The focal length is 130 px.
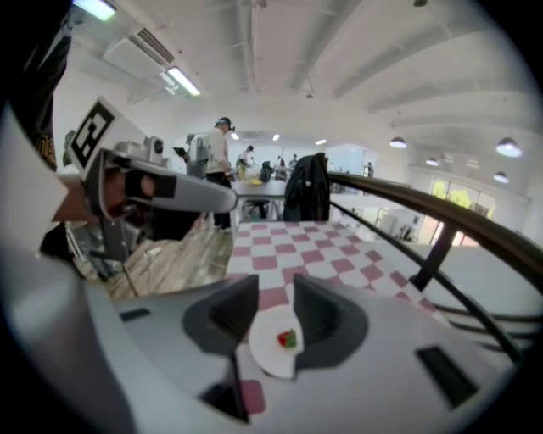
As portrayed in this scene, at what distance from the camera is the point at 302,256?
0.440 m

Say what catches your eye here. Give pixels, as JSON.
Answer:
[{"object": "white plate", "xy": [265, 356]}, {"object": "small red strawberry", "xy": [287, 339]}]

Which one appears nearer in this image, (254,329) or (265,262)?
(254,329)

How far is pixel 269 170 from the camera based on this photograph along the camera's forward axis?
2.472 m

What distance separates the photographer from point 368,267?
37.3 cm

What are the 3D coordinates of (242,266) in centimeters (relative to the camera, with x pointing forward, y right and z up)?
(37.6, -10.3, -16.1)

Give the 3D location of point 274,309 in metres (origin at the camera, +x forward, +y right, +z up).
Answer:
(0.244, -0.002, -0.209)

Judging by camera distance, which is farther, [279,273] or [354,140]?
[354,140]

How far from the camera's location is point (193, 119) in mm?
3242

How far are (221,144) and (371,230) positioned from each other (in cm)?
175.4

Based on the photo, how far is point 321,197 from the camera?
0.750 meters

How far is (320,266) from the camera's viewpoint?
1.284 ft

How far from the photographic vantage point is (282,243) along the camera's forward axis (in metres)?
0.508

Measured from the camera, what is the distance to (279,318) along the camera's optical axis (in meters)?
0.228

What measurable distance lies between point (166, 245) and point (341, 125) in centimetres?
535.6

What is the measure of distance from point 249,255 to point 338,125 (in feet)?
15.573

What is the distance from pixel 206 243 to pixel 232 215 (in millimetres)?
745

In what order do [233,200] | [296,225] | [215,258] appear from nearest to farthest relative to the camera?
[233,200]
[296,225]
[215,258]
